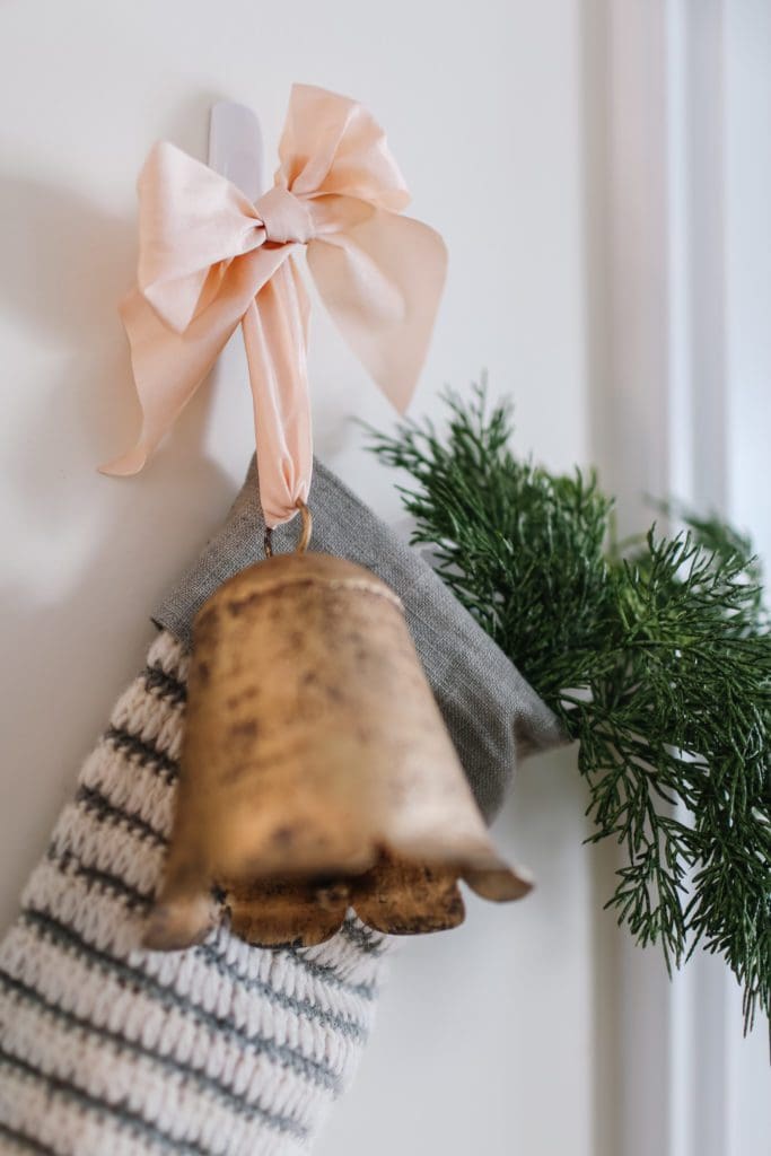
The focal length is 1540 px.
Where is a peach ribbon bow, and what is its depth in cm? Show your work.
Position in the image: (265, 282)
Endpoints: (133, 473), (373, 119)
Size in pixels = √((373 − 133)² + (473 − 119)²) = 428 px
True size ≈ 18.2 cm
Depth = focal length × true size / size in pixels = 1540 × 18.2 / 428 = 65.5 cm
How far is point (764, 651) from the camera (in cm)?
71.1
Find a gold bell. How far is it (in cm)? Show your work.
Position in the image: (318, 769)
Endpoints: (304, 509), (339, 925)
Size in pixels = √((339 − 304)² + (925 − 509)²) = 417 px
True size ≈ 14.9 cm
Depth = focal length × true size / size in pixels = 1540 × 14.9 / 417 = 55.0 cm
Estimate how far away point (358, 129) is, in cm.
66.0
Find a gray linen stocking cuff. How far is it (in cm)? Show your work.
Position in the image: (431, 622)
Endpoints: (234, 508), (552, 743)
Size in pixels = √((552 − 234)² + (743 − 508)²) = 395 px
True size ≈ 17.5 cm
Depth = focal length × true size / size in pixels = 1540 × 17.5 / 395 = 68.2 cm
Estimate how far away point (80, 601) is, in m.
0.654
